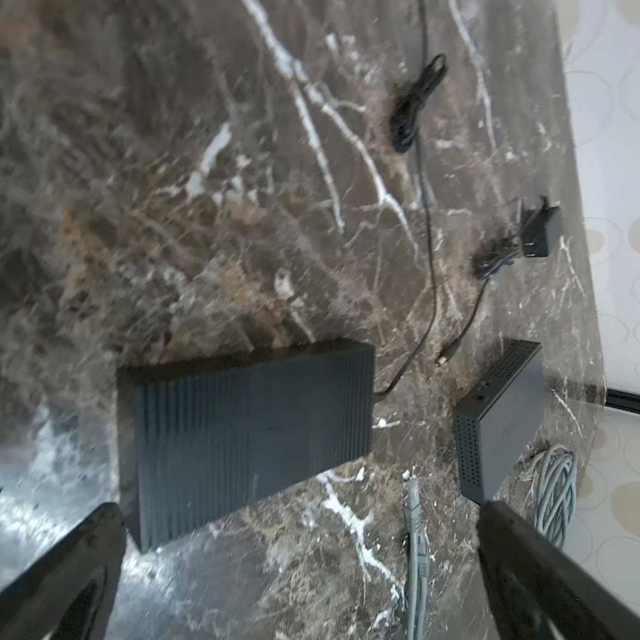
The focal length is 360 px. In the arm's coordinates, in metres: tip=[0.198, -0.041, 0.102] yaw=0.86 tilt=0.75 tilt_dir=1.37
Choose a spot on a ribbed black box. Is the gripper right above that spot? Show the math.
Ribbed black box: at (231, 428)
Going straight down, the gripper lands at: (187, 433)
Offset right in the picture ≈ 0.021 m
Offset up in the picture ≈ -0.003 m
Picture right, in the arm's axes = (cos(yaw), sin(yaw)) = (cos(0.86), sin(0.86)) = (0.652, 0.758)
Picture up, in the arm's axes = (-sin(yaw), cos(yaw)) = (-0.758, 0.652)
Move = offset right · picture right + offset up · picture up = 0.021 · (0.652, 0.758) + (-0.003) · (-0.758, 0.652) = (0.016, 0.014) m
New position = tip + move = (0.198, -0.041) + (0.016, 0.014) = (0.214, -0.027) m
Length of the move = √(0.016² + 0.014²) = 0.021 m
Lined up (within 0.02 m)? 0.021 ≥ 0.02, so no
